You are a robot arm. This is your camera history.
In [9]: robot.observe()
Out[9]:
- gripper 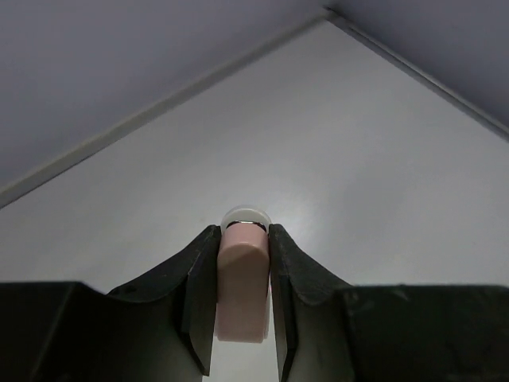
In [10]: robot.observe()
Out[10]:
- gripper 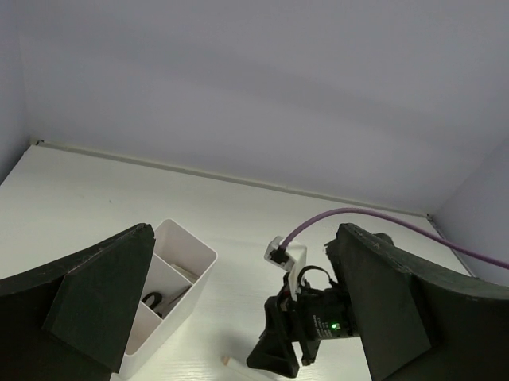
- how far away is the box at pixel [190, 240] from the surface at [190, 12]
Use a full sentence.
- The direct distance between the surface at [190, 12] and the box at pixel [190, 240] works out to 43.2 cm.
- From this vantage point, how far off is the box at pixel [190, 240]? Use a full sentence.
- The camera sees the box at pixel [190, 240] at a depth of 43.4 cm.
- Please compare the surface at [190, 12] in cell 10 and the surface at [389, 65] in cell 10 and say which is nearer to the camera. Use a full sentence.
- Comparing the surface at [190, 12] in cell 10 with the surface at [389, 65] in cell 10, the nearer to the camera is the surface at [190, 12] in cell 10.
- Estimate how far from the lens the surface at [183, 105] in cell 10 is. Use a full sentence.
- The depth of the surface at [183, 105] in cell 10 is 69.0 cm.
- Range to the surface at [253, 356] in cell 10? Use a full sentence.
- The distance from the camera to the surface at [253, 356] in cell 10 is 40.7 cm.
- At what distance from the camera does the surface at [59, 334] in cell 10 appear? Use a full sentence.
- The camera sees the surface at [59, 334] in cell 10 at a depth of 8.1 cm.
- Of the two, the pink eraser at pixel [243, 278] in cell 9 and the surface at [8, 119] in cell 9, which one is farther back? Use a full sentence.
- As for the pink eraser at pixel [243, 278] in cell 9 and the surface at [8, 119] in cell 9, the farther away is the surface at [8, 119] in cell 9.
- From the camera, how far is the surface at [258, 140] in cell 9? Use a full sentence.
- The camera is separated from the surface at [258, 140] in cell 9 by 48.6 cm.
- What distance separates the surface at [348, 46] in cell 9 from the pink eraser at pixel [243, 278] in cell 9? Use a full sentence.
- The real-world distance between the surface at [348, 46] in cell 9 and the pink eraser at pixel [243, 278] in cell 9 is approximately 59.5 cm.
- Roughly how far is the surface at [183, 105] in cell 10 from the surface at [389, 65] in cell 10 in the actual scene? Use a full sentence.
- From the surface at [183, 105] in cell 10 to the surface at [389, 65] in cell 10 it is 47.2 cm.
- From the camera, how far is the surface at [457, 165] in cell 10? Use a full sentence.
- The range from the camera to the surface at [457, 165] in cell 10 is 92.1 cm.
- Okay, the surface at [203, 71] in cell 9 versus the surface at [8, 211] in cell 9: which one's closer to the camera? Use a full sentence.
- Of the surface at [203, 71] in cell 9 and the surface at [8, 211] in cell 9, the one in front from the camera's view is the surface at [8, 211] in cell 9.
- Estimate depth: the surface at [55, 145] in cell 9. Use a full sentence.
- Relative to the camera, the surface at [55, 145] in cell 9 sits at a depth of 46.9 cm.
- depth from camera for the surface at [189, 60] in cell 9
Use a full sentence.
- The surface at [189, 60] in cell 9 lies at roughly 52.7 cm from the camera.
